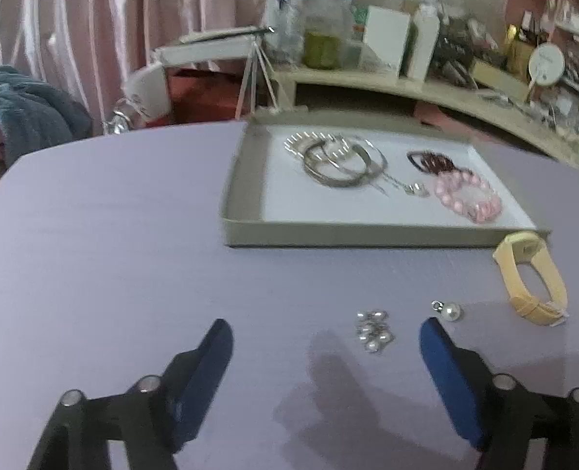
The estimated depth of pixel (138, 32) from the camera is 71 cm.
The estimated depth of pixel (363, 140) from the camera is 34 cm.
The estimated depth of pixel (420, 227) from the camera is 20 cm.
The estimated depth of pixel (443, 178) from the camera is 29 cm.
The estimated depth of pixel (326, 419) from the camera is 13 cm.
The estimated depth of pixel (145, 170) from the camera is 30 cm.
